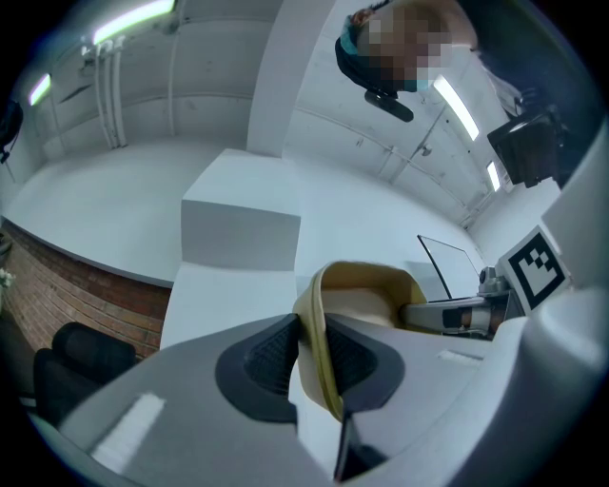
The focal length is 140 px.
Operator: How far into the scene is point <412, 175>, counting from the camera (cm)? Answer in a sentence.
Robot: Measured from the camera, point <412, 175> is 183.8 cm away.
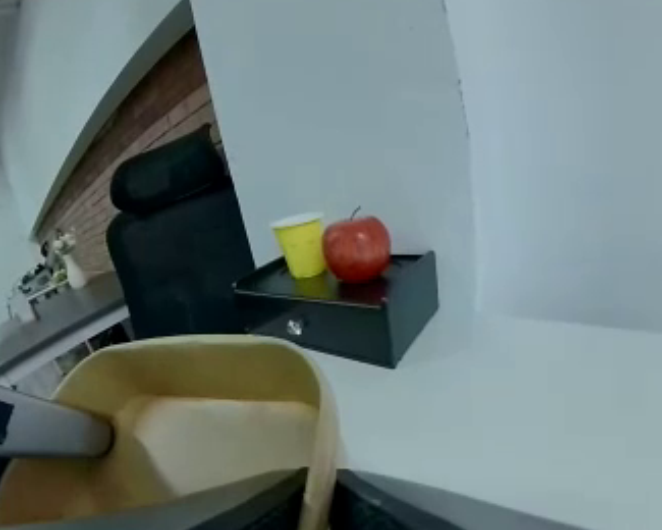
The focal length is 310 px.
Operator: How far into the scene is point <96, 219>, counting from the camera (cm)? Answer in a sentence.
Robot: Measured from the camera, point <96, 219> is 166.3 cm away.
